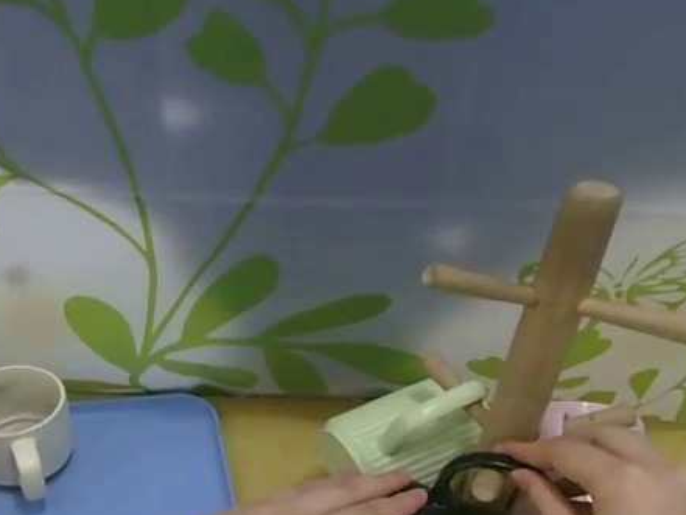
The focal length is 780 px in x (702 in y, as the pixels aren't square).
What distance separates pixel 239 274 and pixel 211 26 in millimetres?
182

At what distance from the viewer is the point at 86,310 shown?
54.2cm

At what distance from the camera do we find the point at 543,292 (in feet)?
1.314

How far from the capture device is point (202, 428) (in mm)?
612

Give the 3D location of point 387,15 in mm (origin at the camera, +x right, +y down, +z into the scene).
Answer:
(20, -133, 416)

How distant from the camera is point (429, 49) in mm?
429

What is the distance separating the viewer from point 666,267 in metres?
0.527

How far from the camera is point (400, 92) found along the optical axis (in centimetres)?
44.3

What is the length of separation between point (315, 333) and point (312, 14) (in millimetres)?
245

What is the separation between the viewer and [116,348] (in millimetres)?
569

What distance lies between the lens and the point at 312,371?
59.4 centimetres

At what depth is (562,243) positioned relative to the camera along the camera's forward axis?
389mm

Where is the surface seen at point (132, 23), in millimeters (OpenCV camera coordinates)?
(-112, -138, 417)

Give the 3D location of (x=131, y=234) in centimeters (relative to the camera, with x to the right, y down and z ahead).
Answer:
(-13.7, -1.7, 49.9)
